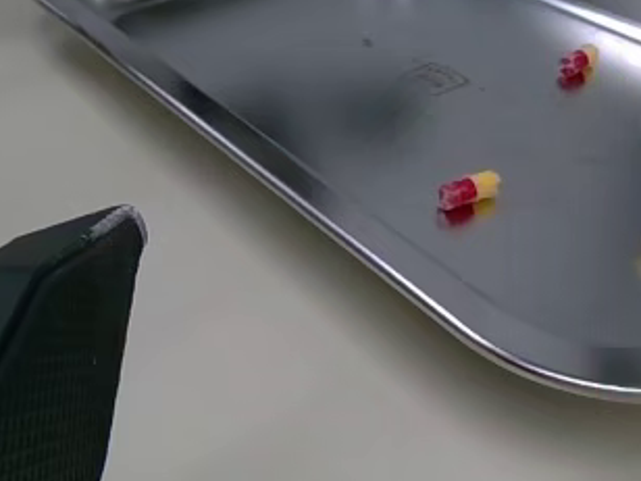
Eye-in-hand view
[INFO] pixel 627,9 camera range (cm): 31.4
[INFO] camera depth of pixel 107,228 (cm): 9.4
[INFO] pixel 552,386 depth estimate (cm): 15.7
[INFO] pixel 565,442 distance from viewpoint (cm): 16.2
